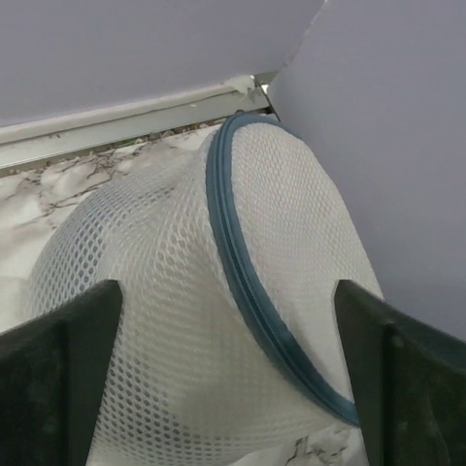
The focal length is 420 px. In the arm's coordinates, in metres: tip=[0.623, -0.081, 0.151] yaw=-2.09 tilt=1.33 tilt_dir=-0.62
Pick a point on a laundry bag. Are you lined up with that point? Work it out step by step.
Laundry bag: pixel (219, 235)
Spot straight below the gripper: (225, 287)
Gap right in the image ≈ -0.006 m
Gap up in the image ≈ 0.015 m
Image right, in the arm's axes = (cos(yaw), sin(yaw)) = (cos(-2.09), sin(-2.09)) = (-0.496, -0.868)
Image up, in the arm's axes = (-sin(yaw), cos(yaw)) = (0.868, -0.496)
Move = gap right × image right + gap up × image up = -0.006 × (-0.496, -0.868) + 0.015 × (0.868, -0.496) = (0.016, -0.002) m
Target = tip + move = (0.623, -0.081) + (0.016, -0.002) = (0.639, -0.083) m
Distance to move = √(0.016² + (-0.002)²) = 0.016 m
Lined up (within 0.02 m)? 0.016 < 0.02, so yes
